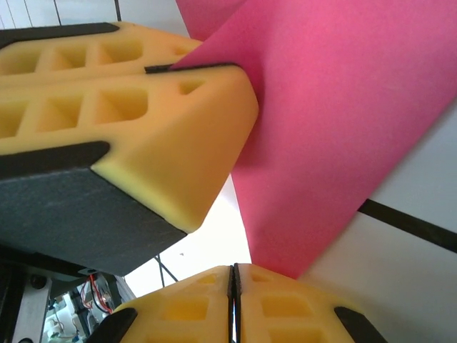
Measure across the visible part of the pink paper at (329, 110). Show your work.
Physical size: about 4.6 cm
Opposite edges: (225, 22), (394, 165)
Apparent size = sqrt((394 - 225)^2 + (165 - 22)^2) = 221 px
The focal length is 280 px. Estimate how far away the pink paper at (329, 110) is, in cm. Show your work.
Distance from the camera = focal length * physical size / apparent size = 280 * 4.6 / 221 = 5.8 cm
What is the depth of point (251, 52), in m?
0.066
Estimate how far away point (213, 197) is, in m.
0.071
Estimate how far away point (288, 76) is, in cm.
6.6
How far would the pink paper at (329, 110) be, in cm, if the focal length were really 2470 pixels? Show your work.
Distance from the camera = focal length * physical size / apparent size = 2470 * 4.6 / 221 = 51.4 cm
